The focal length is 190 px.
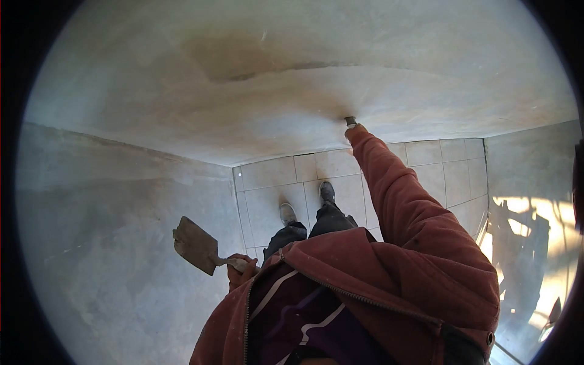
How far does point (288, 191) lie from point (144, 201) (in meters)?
0.927

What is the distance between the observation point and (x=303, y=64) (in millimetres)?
248

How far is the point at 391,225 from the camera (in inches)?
9.05

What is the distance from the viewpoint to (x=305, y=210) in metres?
1.227

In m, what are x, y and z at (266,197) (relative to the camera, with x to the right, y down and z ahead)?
(-0.233, 0.070, 1.240)

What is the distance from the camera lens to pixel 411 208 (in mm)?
203

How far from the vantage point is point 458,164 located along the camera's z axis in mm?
1251

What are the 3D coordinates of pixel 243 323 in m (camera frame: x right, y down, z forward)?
(-0.067, 0.157, 0.164)

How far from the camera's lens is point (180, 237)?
28.5 cm

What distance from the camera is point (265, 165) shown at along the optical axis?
1.225 metres

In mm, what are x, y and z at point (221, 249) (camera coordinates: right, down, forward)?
(-404, 319, 852)

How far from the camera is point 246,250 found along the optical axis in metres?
1.242

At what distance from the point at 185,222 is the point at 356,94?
466mm

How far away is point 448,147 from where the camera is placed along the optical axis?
4.118ft
